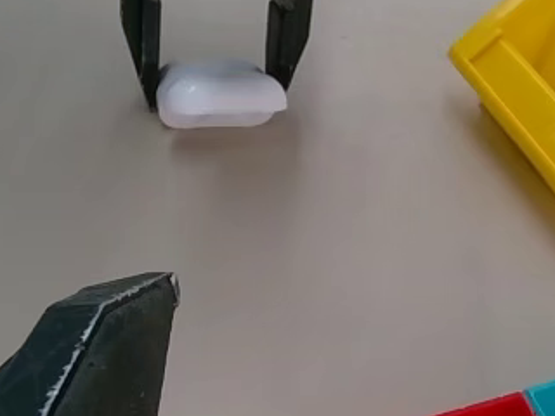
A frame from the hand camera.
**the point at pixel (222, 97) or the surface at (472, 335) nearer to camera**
The surface at (472, 335).

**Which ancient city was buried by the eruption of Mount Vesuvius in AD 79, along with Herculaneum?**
Pompeii was buried by that eruption.

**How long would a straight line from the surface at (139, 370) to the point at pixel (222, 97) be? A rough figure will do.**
24 cm.

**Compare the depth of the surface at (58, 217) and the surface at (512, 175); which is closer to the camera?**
The surface at (58, 217).

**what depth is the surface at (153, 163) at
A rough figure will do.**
31 cm.

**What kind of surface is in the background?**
A plain, pale greyish-beige surface.

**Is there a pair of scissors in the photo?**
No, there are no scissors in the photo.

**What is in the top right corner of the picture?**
It is part of a yellow plastic container.

